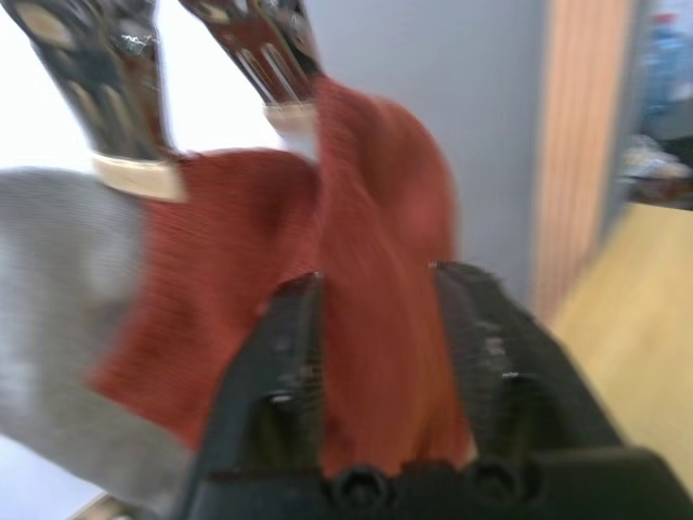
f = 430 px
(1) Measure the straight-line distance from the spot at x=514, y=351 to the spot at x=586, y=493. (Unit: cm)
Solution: ~2.7 cm
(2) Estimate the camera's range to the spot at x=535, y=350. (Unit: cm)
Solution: ~7.0 cm
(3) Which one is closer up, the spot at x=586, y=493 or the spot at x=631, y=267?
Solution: the spot at x=586, y=493
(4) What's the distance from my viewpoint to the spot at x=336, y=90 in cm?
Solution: ~10.8 cm
